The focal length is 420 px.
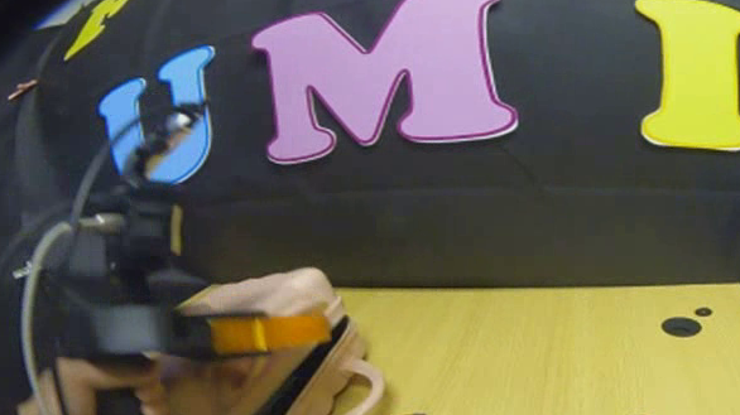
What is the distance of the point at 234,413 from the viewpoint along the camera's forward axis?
0.980ft

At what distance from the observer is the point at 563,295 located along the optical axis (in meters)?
0.525

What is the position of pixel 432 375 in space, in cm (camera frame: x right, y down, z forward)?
(6.4, 22.1, 42.6)

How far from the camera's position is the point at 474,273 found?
23.36 inches

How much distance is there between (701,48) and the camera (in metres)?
0.353

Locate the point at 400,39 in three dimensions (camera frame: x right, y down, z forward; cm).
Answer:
(2.1, -25.8, 50.2)

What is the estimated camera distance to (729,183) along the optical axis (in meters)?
0.384

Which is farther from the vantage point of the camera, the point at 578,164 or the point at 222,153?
the point at 222,153

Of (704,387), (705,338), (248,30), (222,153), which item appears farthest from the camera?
(222,153)

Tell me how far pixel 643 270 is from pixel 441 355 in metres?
0.335

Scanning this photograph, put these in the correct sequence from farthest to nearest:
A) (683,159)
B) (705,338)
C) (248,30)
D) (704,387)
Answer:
(248,30) > (683,159) > (705,338) > (704,387)

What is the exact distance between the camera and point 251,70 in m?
0.596

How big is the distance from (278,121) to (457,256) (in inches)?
14.54

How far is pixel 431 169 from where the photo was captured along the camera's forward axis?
548mm

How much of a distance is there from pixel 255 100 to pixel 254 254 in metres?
0.317

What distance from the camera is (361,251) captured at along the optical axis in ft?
2.141

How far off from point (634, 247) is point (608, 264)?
50 mm

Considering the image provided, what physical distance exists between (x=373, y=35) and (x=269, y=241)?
1.385ft

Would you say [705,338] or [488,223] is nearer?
[705,338]

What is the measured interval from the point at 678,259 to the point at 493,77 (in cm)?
40.3

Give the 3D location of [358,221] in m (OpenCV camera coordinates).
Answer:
(-0.019, 0.024, 0.628)

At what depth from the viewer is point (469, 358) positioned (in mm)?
438

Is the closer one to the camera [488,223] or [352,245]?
[488,223]
